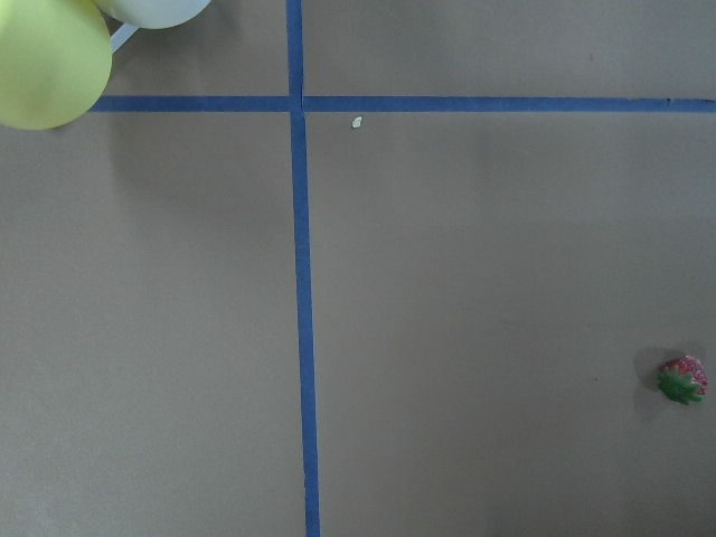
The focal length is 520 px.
The point at (185, 288) has a depth from the camera of 0.340 metres.
The straight-line distance between the point at (289, 38) and the point at (668, 173) is 0.284 metres.
The z-distance from the camera to the point at (525, 327) is 0.373 metres.
From where the picture was taken, the point at (289, 38) is about 0.334 metres away.
Between the point at (668, 173) and the point at (24, 280), the more distant from the lens is the point at (668, 173).
The range from the camera to the point at (398, 351) is 0.363 metres.
The distance between the lens and the point at (197, 173) is 0.334 metres.
